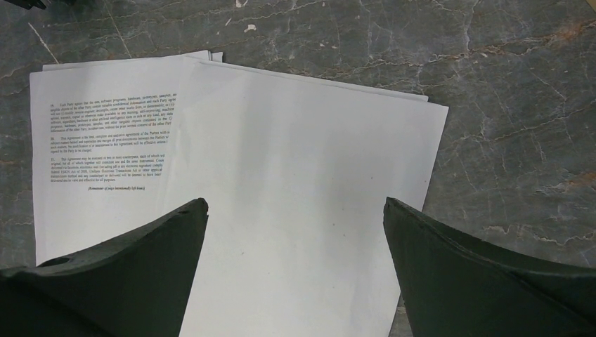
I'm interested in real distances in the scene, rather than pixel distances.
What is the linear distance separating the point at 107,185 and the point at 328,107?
0.746ft

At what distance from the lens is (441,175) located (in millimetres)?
225

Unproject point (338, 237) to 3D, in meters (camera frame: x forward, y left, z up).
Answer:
(0.242, -0.033, -0.054)

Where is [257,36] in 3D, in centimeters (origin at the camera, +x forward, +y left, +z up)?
(25.9, 3.3, 11.4)

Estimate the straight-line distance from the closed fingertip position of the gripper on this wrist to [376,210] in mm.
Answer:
107

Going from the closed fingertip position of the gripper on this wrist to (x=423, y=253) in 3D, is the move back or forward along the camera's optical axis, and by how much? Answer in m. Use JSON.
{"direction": "back", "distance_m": 0.047}

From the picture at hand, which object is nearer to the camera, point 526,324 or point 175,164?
point 526,324

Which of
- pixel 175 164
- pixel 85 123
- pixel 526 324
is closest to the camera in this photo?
pixel 526 324

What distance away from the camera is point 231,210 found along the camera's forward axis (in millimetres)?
263

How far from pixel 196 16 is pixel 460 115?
238mm

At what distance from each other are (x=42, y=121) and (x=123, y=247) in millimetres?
323

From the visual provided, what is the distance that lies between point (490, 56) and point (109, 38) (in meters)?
0.34

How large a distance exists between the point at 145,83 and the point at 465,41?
0.902 ft

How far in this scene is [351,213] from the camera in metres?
0.24

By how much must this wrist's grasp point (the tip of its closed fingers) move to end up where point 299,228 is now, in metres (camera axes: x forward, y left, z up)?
(0.100, -0.004, -0.031)

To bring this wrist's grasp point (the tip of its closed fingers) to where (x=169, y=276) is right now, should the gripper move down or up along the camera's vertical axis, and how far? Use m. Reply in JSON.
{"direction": "down", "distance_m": 0.021}

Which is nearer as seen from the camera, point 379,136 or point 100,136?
point 379,136

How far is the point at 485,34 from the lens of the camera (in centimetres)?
21.7

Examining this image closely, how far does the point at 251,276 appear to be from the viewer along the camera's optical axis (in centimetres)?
25.9

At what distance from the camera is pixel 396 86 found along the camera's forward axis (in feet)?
0.76

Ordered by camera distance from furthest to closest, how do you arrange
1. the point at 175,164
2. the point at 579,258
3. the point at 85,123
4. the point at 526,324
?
the point at 85,123, the point at 175,164, the point at 579,258, the point at 526,324

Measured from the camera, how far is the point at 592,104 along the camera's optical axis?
7.95 inches

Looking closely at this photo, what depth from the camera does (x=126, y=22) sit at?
291mm

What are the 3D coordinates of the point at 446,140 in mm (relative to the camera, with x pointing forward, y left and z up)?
(224, -111, 22)

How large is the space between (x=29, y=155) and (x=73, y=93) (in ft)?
0.29

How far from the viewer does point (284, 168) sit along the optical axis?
252mm

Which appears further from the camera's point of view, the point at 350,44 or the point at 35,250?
the point at 35,250
